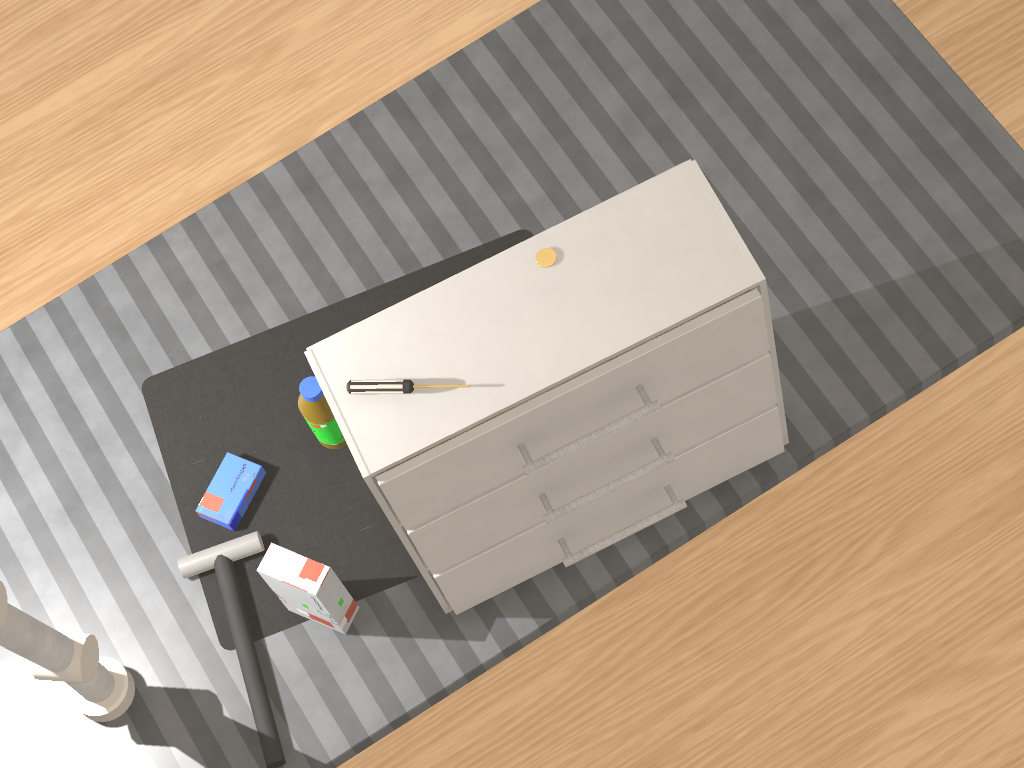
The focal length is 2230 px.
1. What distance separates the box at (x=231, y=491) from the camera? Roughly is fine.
Its depth is about 2.9m.
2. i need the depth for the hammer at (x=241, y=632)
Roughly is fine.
2.8m or so.
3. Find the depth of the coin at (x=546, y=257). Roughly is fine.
Somewhere near 2.5m.
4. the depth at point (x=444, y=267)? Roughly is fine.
Looks like 3.0m.
